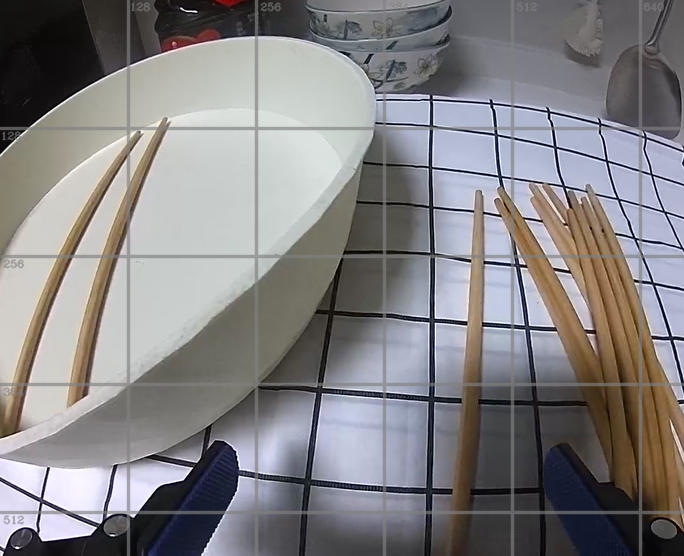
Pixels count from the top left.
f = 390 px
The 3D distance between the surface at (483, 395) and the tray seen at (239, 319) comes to eleven centimetres.
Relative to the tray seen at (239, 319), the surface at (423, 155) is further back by fifteen centimetres.
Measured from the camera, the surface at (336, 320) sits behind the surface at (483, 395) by three centimetres.
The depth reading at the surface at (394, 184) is twenty-four centimetres.
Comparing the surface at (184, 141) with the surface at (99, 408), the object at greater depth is the surface at (184, 141).
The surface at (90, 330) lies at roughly sixteen centimetres from the camera.
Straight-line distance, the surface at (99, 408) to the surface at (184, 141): twenty-three centimetres.
